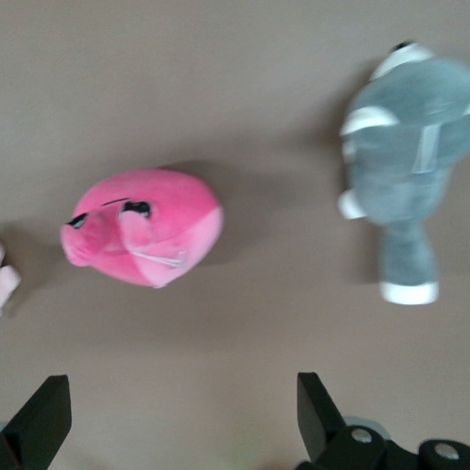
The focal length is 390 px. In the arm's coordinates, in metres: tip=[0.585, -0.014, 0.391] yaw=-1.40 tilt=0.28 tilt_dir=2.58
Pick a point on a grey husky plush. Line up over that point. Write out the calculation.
Grey husky plush: pixel (425, 109)
Where the gripper would land: (253, 193)
Offset right in the picture: about 0.154 m
Offset up in the picture: about 0.109 m
Picture right, in the arm's axes = (cos(yaw), sin(yaw)) = (cos(-1.40), sin(-1.40)) = (0.170, -0.985)
Picture up, in the arm's axes = (-sin(yaw), cos(yaw)) = (0.985, 0.170)
Move = offset right * picture right + offset up * picture up = 0.154 * (0.170, -0.985) + 0.109 * (0.985, 0.170) = (0.134, -0.133) m
New position = tip + move = (0.585, -0.014) + (0.134, -0.133) = (0.719, -0.147) m
Length of the move = sqrt(0.134^2 + (-0.133)^2) = 0.189 m
Lined up already (within 0.02 m)? 0.189 >= 0.02, so no
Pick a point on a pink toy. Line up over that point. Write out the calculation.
Pink toy: pixel (144, 226)
Where the gripper would land: (253, 193)
Offset right in the picture: about -0.088 m
Offset up in the picture: about 0.005 m (measured parallel to the ground, though from here the point appears below the landing spot)
Picture right, in the arm's axes = (cos(yaw), sin(yaw)) = (cos(-1.40), sin(-1.40)) = (0.170, -0.985)
Picture up, in the arm's axes = (-sin(yaw), cos(yaw)) = (0.985, 0.170)
Move = offset right * picture right + offset up * picture up = -0.088 * (0.170, -0.985) + 0.005 * (0.985, 0.170) = (-0.010, 0.088) m
New position = tip + move = (0.585, -0.014) + (-0.010, 0.088) = (0.575, 0.074) m
Length of the move = sqrt((-0.010)^2 + 0.088^2) = 0.089 m
Lined up already (within 0.02 m)? 0.089 >= 0.02, so no
